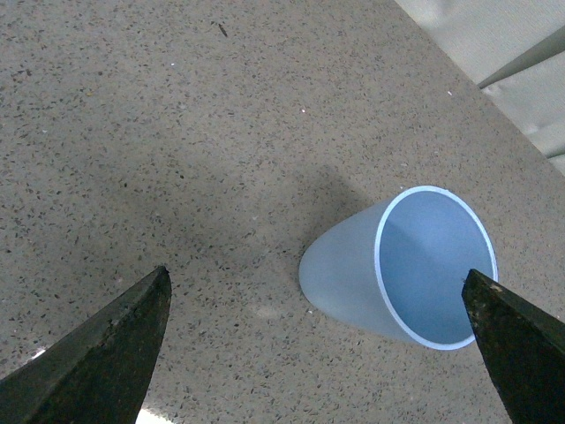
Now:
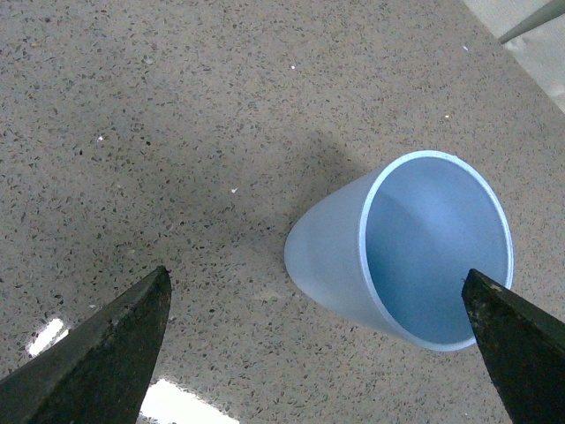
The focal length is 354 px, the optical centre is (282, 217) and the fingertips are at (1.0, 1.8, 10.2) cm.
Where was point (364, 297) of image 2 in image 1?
[378, 307]
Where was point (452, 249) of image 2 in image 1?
[446, 268]
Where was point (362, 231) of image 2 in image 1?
[376, 251]
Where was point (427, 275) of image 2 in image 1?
[427, 290]
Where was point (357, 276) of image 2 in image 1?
[372, 287]
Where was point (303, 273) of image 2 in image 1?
[318, 289]
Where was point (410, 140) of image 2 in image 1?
[405, 173]
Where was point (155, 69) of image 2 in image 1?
[188, 113]
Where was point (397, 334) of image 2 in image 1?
[406, 338]
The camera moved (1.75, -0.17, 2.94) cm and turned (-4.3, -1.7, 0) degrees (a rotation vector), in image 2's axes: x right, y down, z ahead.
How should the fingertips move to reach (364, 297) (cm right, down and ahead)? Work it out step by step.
Match in image 1: (378, 307)
Lens distortion: small
With the camera's turn undone = (378, 307) rotated by (4.3, 1.7, 0) degrees = (388, 280)
Shift in x = 388 - 364 = 24 px
Pixels from centre = 388 - 282 = 106 px
Depth = (focal length * move right - pixels from centre * move ahead) / shift = (354 * 1.75 - 106 * 2.94) / 24 = (619.5 - 311.64) / 24 = 307.86 / 24 = 12.8 cm
Right of the camera = (x - centre x) * depth / focal length = (364 - 282) * 12.8 / 354 = 3.0 cm
Down from the camera = (y - centre y) * depth / focal length = (297 - 217) * 12.8 / 354 = 2.9 cm
From the fingertips = (right, down, depth) - fingertips = (3.0, 2.9, 12.8) - (1.0, 1.8, 10.2) = (2.0, 1.1, 2.6) cm
Would the fingertips close on that exact spot? no
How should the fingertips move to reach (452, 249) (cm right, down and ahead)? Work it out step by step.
Match in image 1: (446, 268)
Lens distortion: small
With the camera's turn undone = (446, 268) rotated by (4.3, 1.7, 0) degrees = (458, 242)
Shift in y = 242 - 249 = -7 px, too small to triangulate
Depth ~ 17.1 cm
Right of the camera = (x - centre x) * depth / focal length = (452 - 282) * 17.1 / 354 = 8.2 cm
Down from the camera = (y - centre y) * depth / focal length = (249 - 217) * 17.1 / 354 = 1.5 cm
From the fingertips = (right, down, depth) - fingertips = (8.2, 1.5, 17.1) - (1.0, 1.8, 10.2) = (7.2, -0.3, 6.9) cm
Would the fingertips close on that exact spot? no
